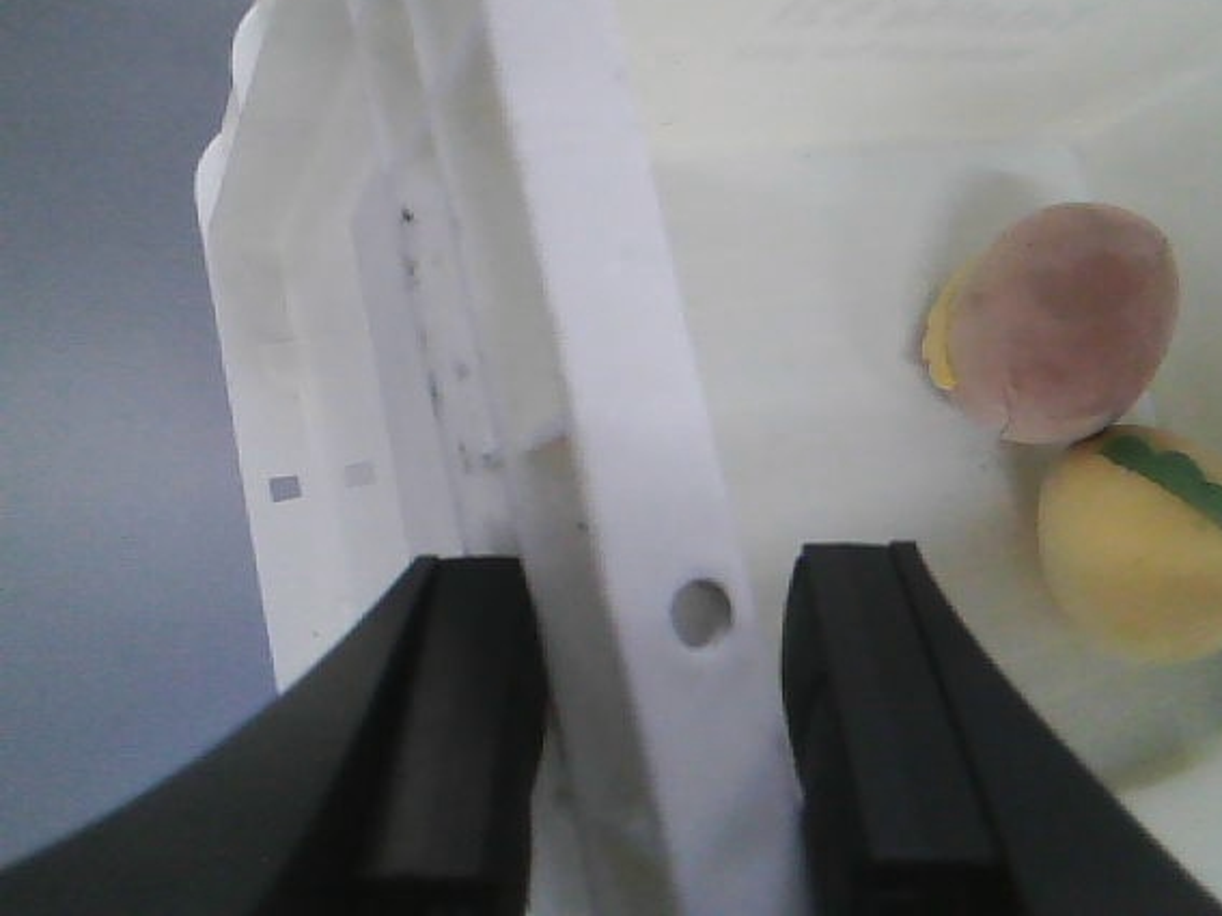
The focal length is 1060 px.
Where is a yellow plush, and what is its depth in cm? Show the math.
Location: (1154, 550)
Edge pixels: (1091, 632), (1209, 467)
Apparent size = √((1209 - 1091)² + (632 - 467)²) = 203 px
True size ≈ 6.5 cm
Distance from the camera = focal length · true size / apparent size = 1060 · 6.5 / 203 = 33.9 cm
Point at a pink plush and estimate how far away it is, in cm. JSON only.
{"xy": [1067, 313], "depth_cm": 33.3}
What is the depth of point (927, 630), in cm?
9.3
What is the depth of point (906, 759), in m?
0.076
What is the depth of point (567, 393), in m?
0.096
